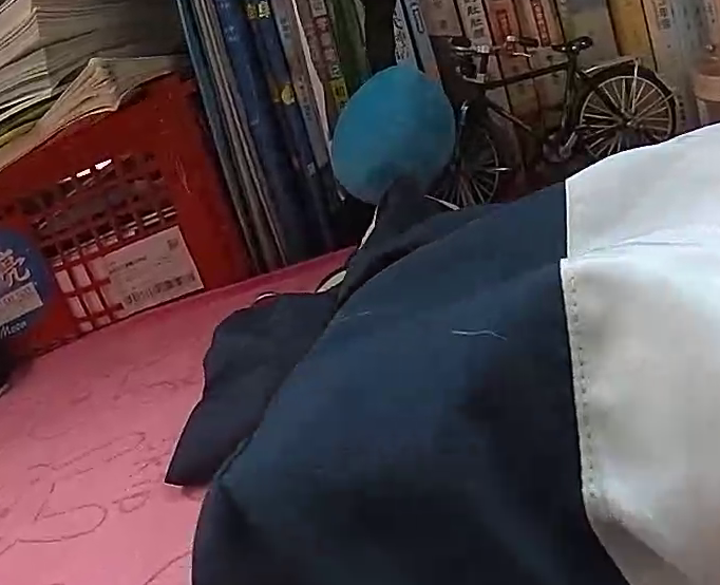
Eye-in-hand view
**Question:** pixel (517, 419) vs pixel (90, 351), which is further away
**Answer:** pixel (90, 351)

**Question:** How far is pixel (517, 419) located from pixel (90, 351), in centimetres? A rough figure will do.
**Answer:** 43

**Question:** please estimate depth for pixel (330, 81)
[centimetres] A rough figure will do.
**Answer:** 45

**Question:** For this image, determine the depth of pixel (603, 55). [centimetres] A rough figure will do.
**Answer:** 48

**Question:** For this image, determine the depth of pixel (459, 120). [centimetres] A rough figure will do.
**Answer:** 46

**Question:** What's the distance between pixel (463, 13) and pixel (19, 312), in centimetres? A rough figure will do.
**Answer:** 34

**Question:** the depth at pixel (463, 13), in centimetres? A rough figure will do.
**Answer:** 45

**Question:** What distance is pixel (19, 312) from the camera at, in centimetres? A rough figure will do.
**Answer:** 51

